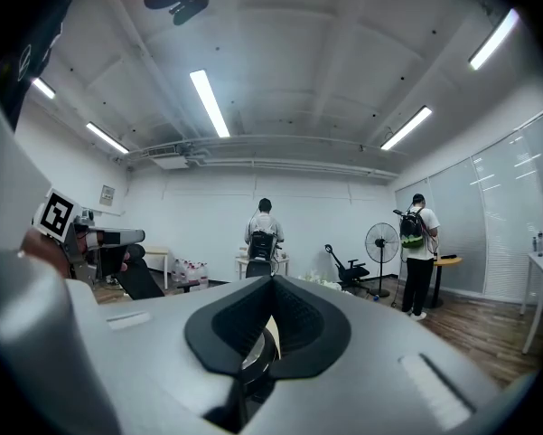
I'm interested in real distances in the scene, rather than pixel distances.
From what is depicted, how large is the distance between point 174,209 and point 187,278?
6.146ft

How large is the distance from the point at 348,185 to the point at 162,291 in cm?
417.7

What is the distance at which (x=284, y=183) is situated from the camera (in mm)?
3297

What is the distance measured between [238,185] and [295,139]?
1871 millimetres

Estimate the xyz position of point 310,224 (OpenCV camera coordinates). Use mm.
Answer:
(913, 173, 3134)

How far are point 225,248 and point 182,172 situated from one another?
2.503 m

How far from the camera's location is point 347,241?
306.4 cm

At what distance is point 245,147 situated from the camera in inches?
131.19

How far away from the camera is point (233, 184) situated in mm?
3301

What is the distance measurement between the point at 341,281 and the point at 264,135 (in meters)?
3.636

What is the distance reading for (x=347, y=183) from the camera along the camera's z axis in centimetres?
330.2

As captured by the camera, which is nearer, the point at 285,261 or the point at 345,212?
the point at 285,261

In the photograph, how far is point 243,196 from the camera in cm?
324.6

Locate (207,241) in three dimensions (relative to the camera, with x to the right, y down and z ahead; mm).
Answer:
(-1530, 589, 3076)

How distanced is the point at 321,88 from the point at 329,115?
709 millimetres

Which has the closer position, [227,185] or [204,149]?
[204,149]

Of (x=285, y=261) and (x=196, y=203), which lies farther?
(x=196, y=203)

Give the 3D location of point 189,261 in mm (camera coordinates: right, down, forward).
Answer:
(-1985, 1082, 2955)

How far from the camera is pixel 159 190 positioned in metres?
3.304

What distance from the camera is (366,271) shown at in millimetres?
2408

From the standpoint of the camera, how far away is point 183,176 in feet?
11.017
